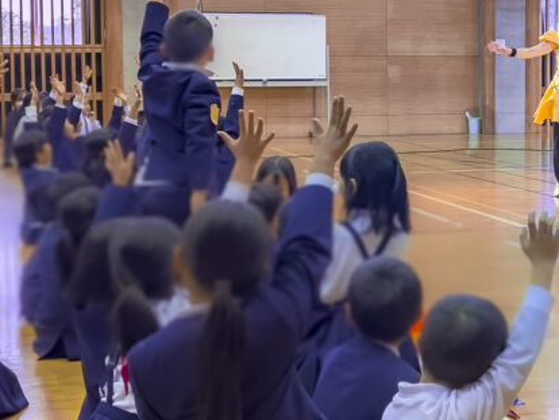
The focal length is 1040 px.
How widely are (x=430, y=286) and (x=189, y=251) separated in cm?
46

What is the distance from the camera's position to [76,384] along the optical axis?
379 centimetres

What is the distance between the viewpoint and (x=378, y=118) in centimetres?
1304

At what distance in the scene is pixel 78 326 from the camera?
1.78m

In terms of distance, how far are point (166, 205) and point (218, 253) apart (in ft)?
0.51

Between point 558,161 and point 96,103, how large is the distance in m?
5.85

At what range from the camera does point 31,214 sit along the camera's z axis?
147 cm

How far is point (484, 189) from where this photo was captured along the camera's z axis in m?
7.93

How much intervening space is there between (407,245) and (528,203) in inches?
231

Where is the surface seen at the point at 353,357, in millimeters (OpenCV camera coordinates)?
(157, 310, 2251)

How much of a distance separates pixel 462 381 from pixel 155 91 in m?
0.98

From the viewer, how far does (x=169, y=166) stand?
6.12ft

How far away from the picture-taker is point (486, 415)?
202cm

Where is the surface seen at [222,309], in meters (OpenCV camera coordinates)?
(-0.09, 0.15, 1.58)

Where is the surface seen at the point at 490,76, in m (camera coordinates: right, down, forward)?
(2.69, -1.71, 13.16)

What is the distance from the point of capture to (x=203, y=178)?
186cm

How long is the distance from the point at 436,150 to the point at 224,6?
3120 mm

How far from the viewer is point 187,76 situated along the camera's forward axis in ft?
7.88
